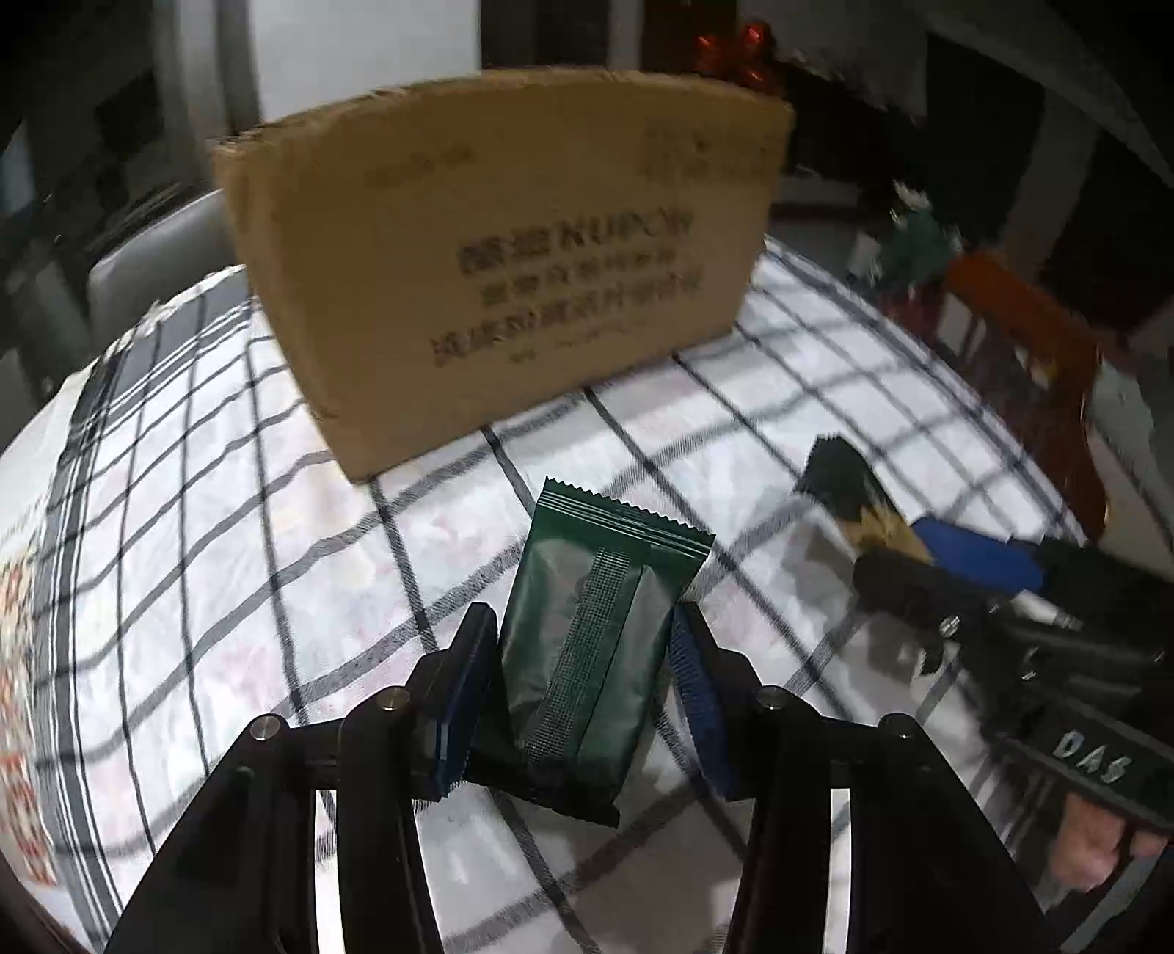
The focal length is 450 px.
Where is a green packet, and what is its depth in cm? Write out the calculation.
Location: (605, 568)
Edge pixels: (501, 627), (655, 679)
Apparent size = √((655 − 501)² + (679 − 627)²) = 163 px
Physical size ≈ 4.2 cm
Distance = focal length × physical size / apparent size = 450 × 4.2 / 163 = 11.6 cm
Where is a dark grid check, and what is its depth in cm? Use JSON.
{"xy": [218, 577], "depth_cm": 15.5}
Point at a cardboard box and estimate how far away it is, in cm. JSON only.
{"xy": [454, 253], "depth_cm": 12.7}
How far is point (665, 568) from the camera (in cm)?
11.5
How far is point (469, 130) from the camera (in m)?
0.094
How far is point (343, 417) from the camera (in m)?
0.151
